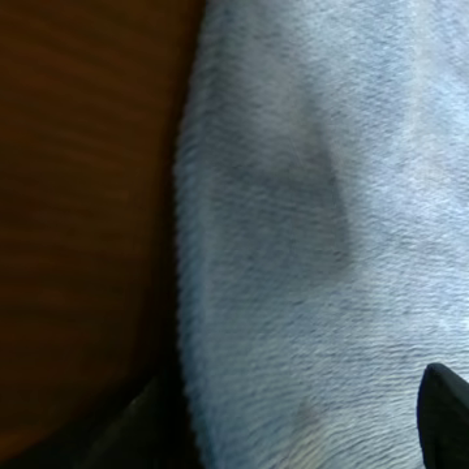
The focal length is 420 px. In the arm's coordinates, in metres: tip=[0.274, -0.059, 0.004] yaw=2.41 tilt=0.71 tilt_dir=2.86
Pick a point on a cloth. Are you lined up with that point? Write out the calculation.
Cloth: pixel (414, 129)
Spot straight below the gripper: (251, 359)
Offset right in the picture ≈ 0.060 m
Offset up in the picture ≈ 0.061 m
Picture right, in the arm's axes = (cos(yaw), sin(yaw)) = (cos(2.41), sin(2.41)) = (-0.744, 0.668)
Picture up, in the arm's axes = (-sin(yaw), cos(yaw)) = (-0.668, -0.744)
Move = offset right × picture right + offset up × picture up = 0.060 × (-0.744, 0.668) + 0.061 × (-0.668, -0.744) = (-0.085, -0.005) m
Target = tip + move = (0.274, -0.059) + (-0.085, -0.005) = (0.189, -0.064) m
Length of the move = √((-0.085)² + (-0.005)²) = 0.085 m
Lined up (within 0.02 m)? 0.085 ≥ 0.02, so no
